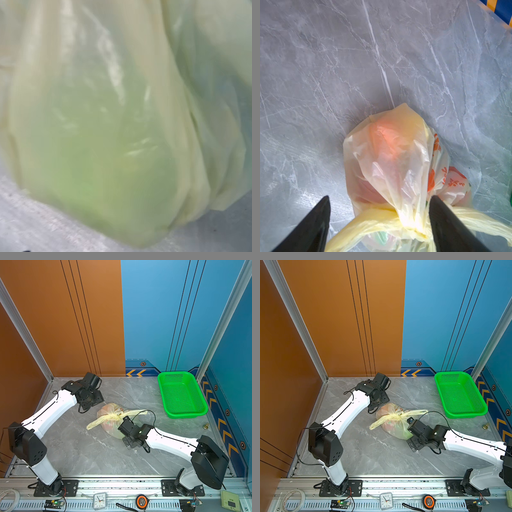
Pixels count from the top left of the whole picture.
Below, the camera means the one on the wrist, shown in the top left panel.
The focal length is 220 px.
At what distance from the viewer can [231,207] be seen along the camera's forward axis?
170mm

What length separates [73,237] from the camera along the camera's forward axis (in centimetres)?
16.5

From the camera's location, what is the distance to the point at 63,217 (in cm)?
16.5

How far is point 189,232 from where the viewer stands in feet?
0.55

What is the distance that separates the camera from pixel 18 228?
0.539ft

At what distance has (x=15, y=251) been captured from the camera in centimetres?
16.3

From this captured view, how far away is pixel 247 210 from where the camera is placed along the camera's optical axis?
17.1 cm

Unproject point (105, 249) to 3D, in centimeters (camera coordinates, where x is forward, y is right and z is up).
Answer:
(16.5, -1.5, -9.0)

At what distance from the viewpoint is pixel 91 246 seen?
16.5 cm
